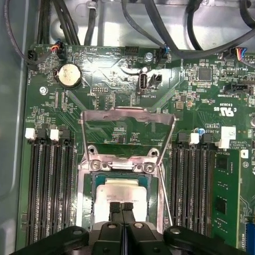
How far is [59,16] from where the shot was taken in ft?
0.661

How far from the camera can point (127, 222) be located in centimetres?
12.4

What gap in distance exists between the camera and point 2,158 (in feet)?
0.510

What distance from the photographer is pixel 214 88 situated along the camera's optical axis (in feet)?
0.650

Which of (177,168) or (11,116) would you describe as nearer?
(11,116)

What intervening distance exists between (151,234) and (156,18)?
13.4 centimetres

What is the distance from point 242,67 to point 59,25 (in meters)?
0.180

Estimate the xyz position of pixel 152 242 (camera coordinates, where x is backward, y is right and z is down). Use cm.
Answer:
(-9.3, 1.1, 5.1)

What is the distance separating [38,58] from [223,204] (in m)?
0.201

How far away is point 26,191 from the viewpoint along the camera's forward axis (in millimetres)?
178

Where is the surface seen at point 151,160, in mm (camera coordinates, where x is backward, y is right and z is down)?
(-187, 20, 29)

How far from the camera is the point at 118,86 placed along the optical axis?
192 mm

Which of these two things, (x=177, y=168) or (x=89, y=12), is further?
(x=89, y=12)

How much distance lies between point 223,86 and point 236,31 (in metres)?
0.065

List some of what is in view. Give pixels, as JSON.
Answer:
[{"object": "cpu cover", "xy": [127, 112]}]

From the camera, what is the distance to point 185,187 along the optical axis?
0.615 feet

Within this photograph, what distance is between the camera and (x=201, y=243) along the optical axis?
9.9cm

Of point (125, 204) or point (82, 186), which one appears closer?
point (125, 204)
